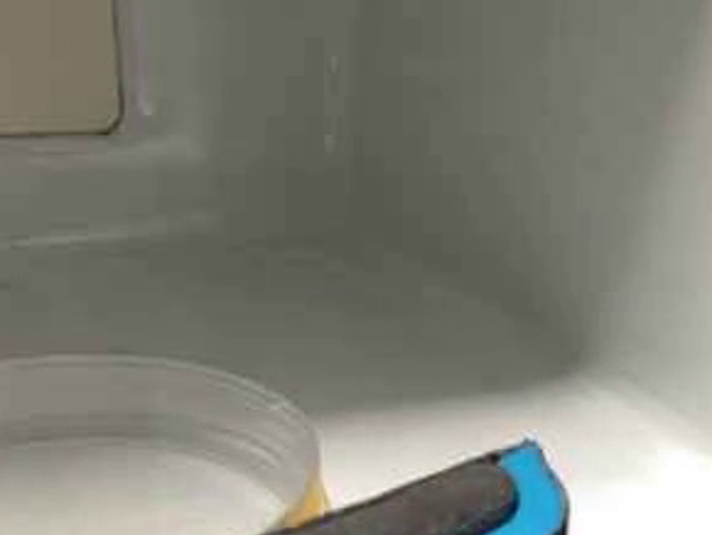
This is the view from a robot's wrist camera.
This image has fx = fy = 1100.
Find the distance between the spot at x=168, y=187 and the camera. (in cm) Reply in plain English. In camera coordinates, the spot at x=168, y=187 has a depth of 39.7 cm.
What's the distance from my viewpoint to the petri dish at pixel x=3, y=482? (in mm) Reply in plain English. Along the camera's viewing axis, the petri dish at pixel x=3, y=482 is 220 mm out.
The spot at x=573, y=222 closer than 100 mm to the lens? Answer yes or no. no
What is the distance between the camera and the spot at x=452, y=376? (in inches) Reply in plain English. Seen from the camera, the spot at x=452, y=376 lies at a depth of 11.1 in.
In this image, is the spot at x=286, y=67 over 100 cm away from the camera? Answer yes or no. no
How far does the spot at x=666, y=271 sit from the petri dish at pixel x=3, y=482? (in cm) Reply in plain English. The real-world distance between the petri dish at pixel x=3, y=482 and the spot at x=666, y=271 is approximately 15.2 cm.
